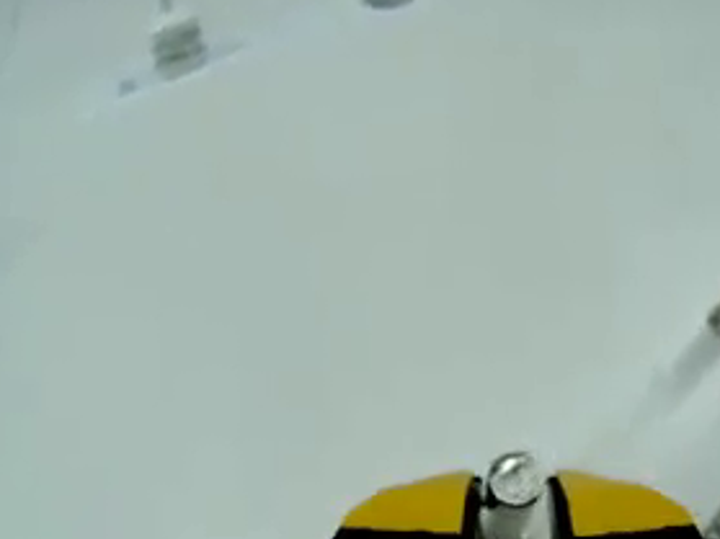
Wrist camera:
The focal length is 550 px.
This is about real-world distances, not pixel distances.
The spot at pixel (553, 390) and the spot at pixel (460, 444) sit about 1.4 inches from each other.
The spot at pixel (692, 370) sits 6.5 inches from the camera.
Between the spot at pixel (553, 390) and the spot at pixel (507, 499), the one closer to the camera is the spot at pixel (507, 499).
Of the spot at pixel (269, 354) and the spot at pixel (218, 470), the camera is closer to the spot at pixel (218, 470).
